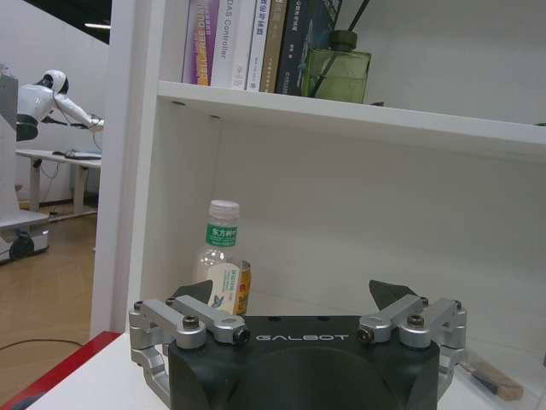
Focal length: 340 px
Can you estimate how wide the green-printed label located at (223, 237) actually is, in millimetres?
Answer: 27 millimetres
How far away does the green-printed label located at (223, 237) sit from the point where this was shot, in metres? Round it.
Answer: 0.44 metres
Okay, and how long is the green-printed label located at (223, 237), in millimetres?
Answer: 38 millimetres
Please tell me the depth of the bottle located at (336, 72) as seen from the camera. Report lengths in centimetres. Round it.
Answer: 48 centimetres
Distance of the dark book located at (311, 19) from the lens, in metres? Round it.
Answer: 0.46 metres
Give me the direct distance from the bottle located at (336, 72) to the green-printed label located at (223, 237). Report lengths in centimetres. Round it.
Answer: 28 centimetres
